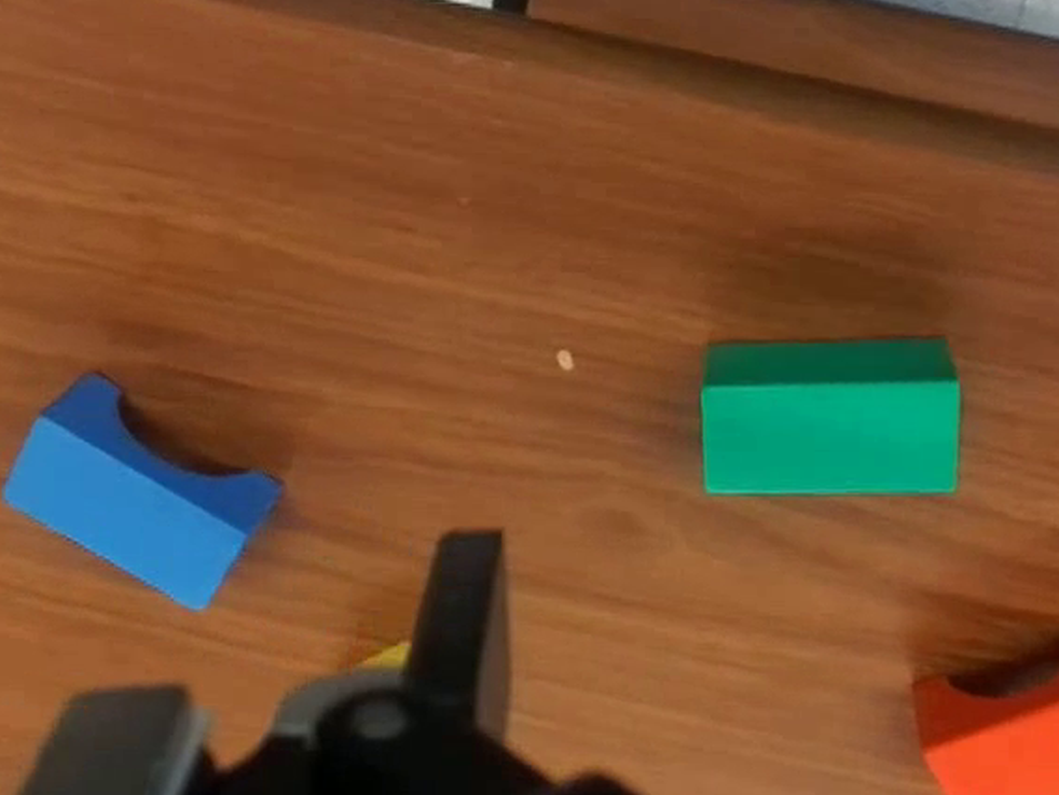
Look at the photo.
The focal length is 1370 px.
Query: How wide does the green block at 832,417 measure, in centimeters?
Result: 3.8 centimeters
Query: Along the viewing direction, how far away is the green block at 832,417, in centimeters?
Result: The camera is 32.1 centimeters from the green block at 832,417.
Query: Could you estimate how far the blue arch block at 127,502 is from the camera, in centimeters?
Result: It's about 34.9 centimeters away.
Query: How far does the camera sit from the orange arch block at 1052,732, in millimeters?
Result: About 345 millimeters.
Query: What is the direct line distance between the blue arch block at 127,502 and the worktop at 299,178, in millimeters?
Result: Best guess: 94 millimeters.
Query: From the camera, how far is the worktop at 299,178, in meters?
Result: Depth: 0.347 meters.
